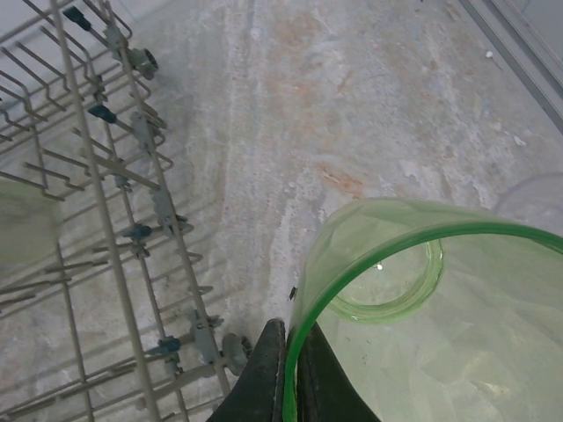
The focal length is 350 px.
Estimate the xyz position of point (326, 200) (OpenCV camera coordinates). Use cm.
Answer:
(4.0, -1.1, 33.2)

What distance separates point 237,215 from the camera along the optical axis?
349 millimetres

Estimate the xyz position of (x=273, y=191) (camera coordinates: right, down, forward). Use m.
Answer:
(-0.012, -0.020, 0.346)

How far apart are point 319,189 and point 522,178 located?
0.177 meters

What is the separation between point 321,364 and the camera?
2.63 inches

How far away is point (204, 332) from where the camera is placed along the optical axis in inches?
9.72

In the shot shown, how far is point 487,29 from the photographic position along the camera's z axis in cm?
33.4

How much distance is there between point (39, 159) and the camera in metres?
0.387

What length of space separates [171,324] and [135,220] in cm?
12.0

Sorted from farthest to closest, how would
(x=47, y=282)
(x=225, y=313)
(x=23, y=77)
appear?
(x=23, y=77) > (x=47, y=282) > (x=225, y=313)

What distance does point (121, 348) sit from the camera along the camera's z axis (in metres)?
0.346

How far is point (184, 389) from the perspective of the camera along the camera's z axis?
322 mm

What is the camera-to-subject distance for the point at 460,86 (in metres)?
0.326

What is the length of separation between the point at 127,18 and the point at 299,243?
1.253ft

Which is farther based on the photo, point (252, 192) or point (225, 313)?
point (252, 192)

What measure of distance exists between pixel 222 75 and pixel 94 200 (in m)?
0.205

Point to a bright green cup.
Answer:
(422, 308)

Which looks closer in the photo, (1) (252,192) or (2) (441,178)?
(2) (441,178)
